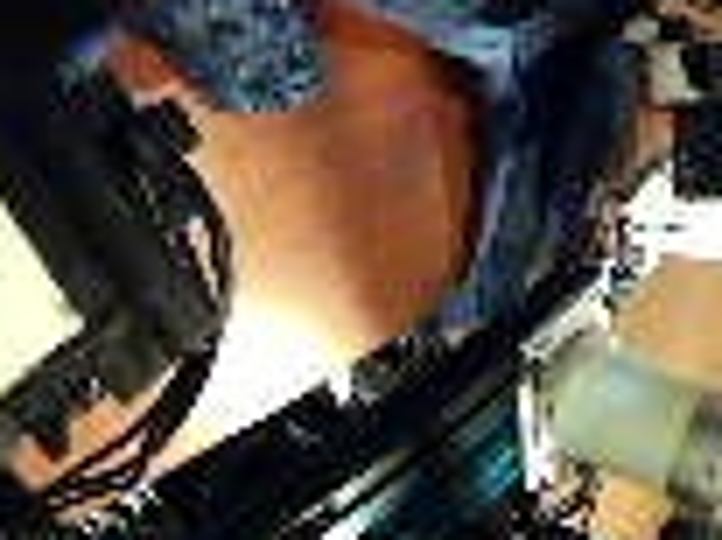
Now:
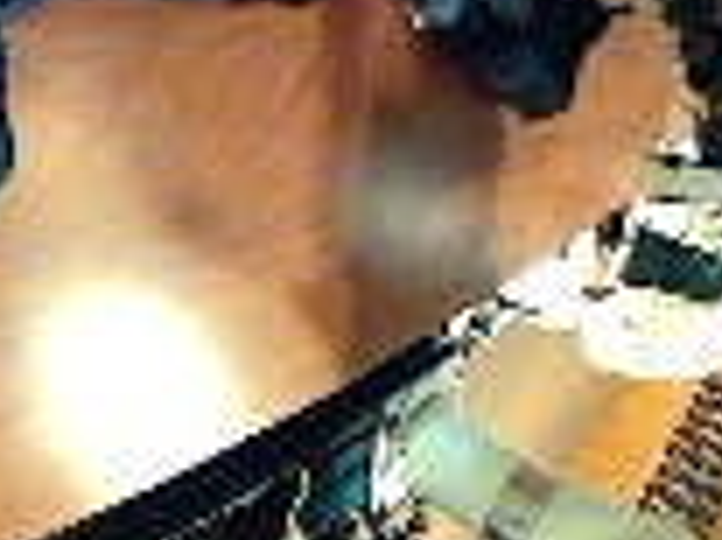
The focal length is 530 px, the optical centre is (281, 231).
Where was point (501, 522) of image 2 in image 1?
[690, 474]
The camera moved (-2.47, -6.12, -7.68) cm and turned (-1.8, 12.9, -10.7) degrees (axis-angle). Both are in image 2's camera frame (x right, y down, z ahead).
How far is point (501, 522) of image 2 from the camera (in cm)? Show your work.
Same point in image 1: (690, 474)
Lens distortion: too large to triangulate
Depth ≈ 41.8 cm
